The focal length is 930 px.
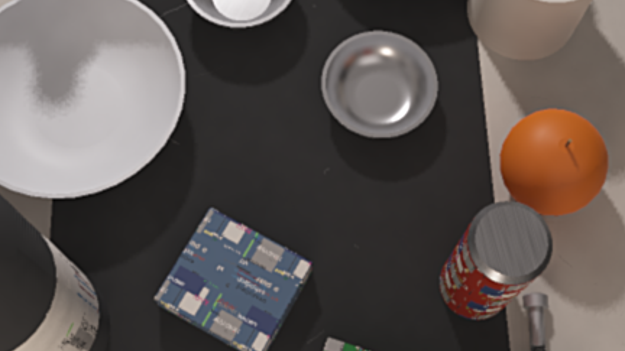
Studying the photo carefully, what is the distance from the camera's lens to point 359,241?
70.3 centimetres

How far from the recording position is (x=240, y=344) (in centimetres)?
65.1

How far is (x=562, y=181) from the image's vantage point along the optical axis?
0.650 m

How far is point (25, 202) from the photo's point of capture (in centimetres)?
71.1

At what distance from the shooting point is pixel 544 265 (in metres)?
0.563

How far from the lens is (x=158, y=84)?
72.6cm

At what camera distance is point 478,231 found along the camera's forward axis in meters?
0.567

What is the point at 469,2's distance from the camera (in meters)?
0.756

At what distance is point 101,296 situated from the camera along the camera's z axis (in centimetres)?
68.0
